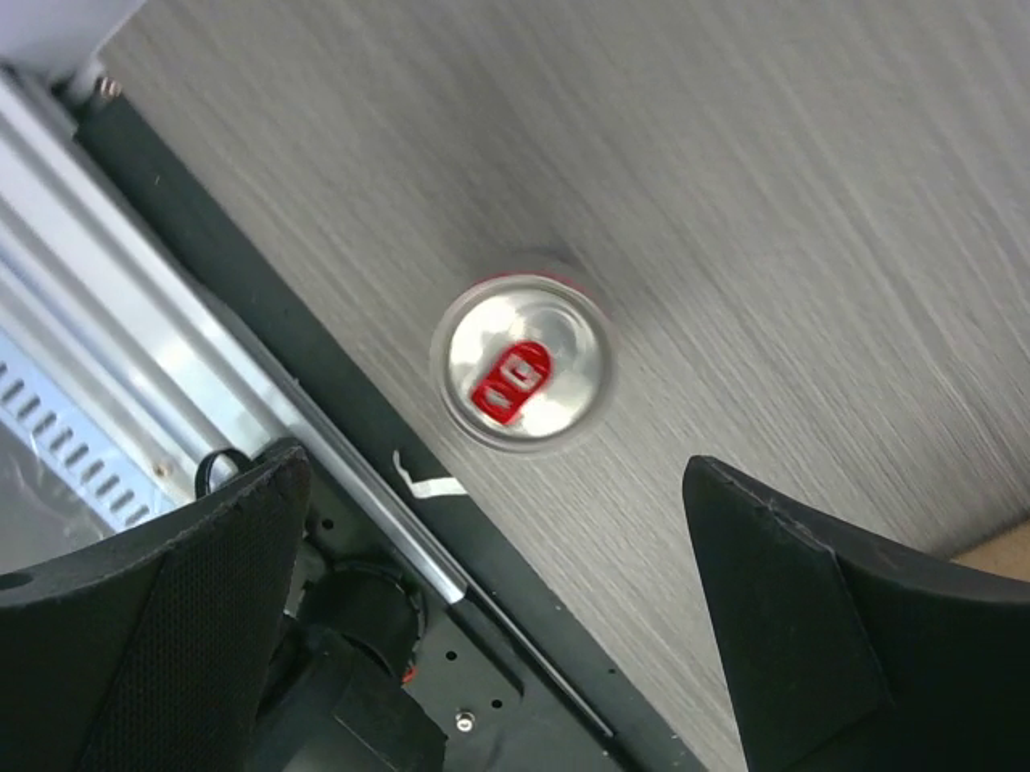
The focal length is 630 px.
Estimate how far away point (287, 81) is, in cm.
27.9
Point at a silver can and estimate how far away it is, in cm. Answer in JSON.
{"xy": [523, 357], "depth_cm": 17.1}
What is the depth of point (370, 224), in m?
0.29
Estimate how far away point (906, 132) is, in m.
0.27
